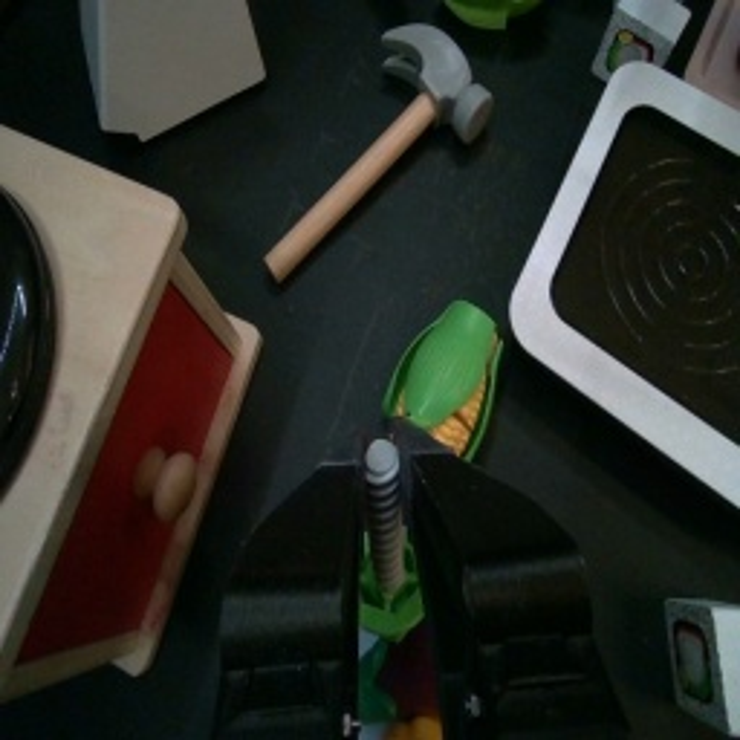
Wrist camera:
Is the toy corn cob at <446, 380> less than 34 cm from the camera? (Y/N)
Y
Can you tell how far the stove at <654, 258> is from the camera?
22.6 cm
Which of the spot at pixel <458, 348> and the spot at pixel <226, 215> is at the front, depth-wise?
The spot at pixel <458, 348>
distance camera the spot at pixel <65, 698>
22.9 cm
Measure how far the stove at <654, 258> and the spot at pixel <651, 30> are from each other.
10.0 cm
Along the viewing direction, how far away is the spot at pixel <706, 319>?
21.8 cm
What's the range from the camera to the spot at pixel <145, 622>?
22.0 cm
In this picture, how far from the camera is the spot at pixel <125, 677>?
22.9 cm
